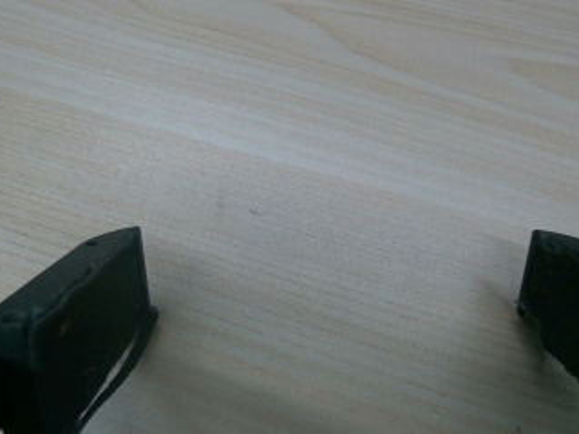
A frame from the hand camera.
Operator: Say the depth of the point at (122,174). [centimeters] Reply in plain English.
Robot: The camera's distance to the point at (122,174) comes out to 11.9 centimetres.
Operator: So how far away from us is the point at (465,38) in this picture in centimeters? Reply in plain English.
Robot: The distance from the camera to the point at (465,38) is 14.4 centimetres.
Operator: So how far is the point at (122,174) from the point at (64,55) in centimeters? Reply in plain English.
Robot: The Euclidean distance from the point at (122,174) to the point at (64,55) measures 6.0 centimetres.
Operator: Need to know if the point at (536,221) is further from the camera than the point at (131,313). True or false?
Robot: True.
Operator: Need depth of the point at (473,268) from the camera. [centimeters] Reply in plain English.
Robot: The estimated depth of the point at (473,268) from the camera is 10.5 centimetres.
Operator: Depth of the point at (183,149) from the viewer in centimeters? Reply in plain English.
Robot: In this image, the depth of the point at (183,149) is roughly 12.3 centimetres.
